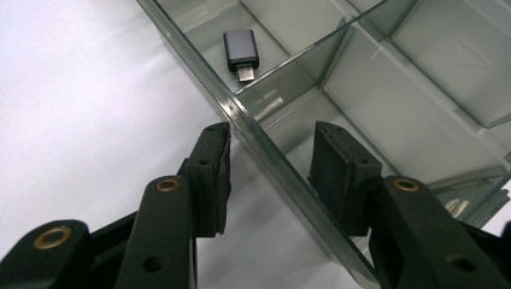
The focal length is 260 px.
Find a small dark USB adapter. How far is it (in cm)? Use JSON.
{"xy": [239, 39], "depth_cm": 12.1}
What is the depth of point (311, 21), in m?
0.102
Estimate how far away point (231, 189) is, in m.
0.107
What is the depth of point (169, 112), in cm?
11.7
